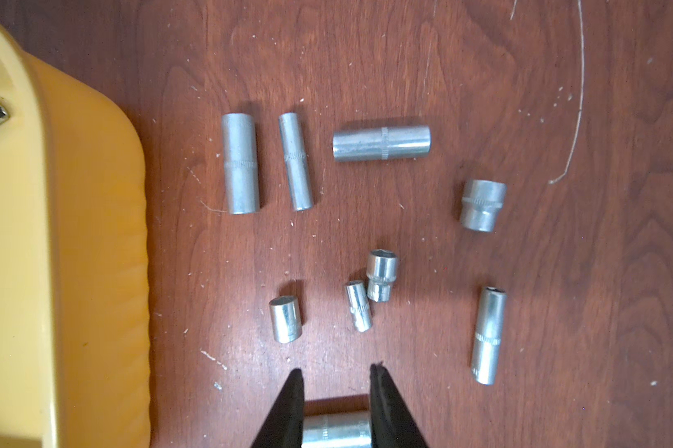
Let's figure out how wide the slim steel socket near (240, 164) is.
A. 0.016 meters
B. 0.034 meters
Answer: A
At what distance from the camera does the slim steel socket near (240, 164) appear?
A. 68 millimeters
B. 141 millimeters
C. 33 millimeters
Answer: B
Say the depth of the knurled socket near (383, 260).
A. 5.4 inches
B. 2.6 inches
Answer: A
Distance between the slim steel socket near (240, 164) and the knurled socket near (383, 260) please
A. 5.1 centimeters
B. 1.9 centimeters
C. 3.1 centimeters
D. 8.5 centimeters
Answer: D
